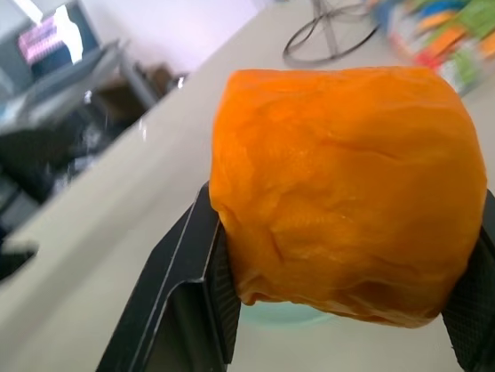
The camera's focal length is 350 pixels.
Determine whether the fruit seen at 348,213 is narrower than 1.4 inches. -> no
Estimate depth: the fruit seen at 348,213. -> 58 millimeters
